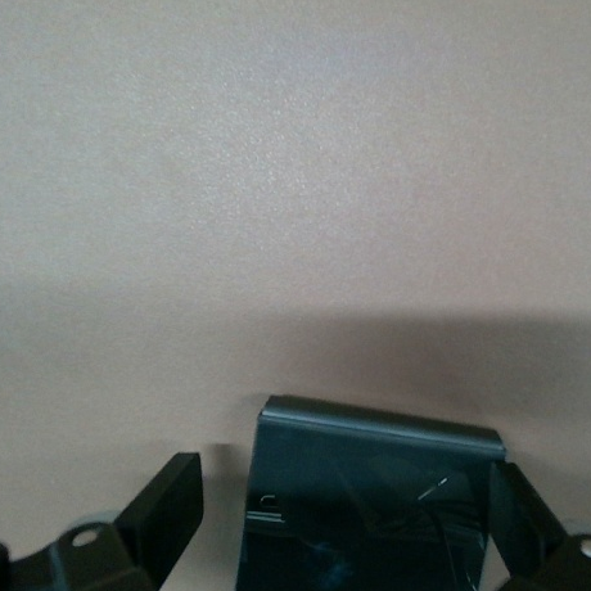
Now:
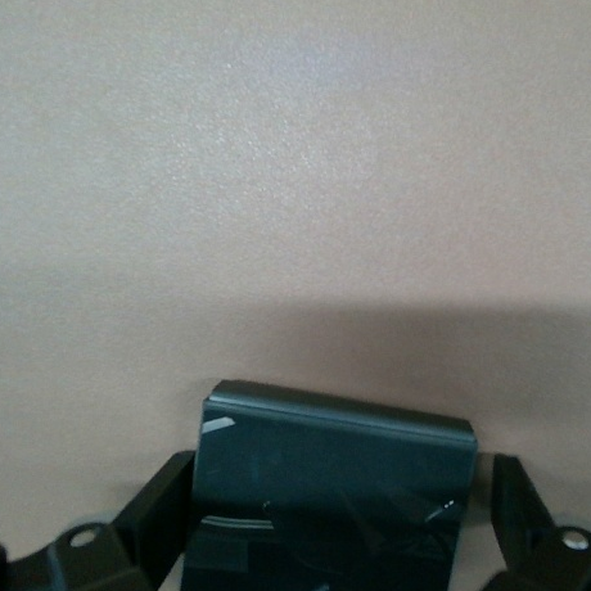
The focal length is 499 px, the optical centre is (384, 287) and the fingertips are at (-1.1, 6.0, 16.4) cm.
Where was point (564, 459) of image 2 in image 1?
[577, 459]
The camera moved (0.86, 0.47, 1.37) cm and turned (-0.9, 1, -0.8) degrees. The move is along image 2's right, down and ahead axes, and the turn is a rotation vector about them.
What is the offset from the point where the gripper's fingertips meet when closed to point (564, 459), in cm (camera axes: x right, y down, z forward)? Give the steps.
In image 1: (577, 459)
Lens distortion: small
Without the rotation = (577, 459) rotated by (0.9, -1, 0.8) degrees = (564, 452)
Parallax in y = 452 - 459 = -7 px, too small to triangulate
Depth by eye: about 14.4 cm
Right of the camera = (x - centre x) * depth / focal length = (564 - 384) * 14.4 / 499 = 5.2 cm
Down from the camera = (y - centre y) * depth / focal length = (459 - 287) * 14.4 / 499 = 5.0 cm
Offset = (right, down, depth) - fingertips = (5.2, 5.0, 14.4) - (-1.1, 6.0, 16.4) = (6.3, -1.0, -2.0) cm
Would the fingertips close on that exact spot? no
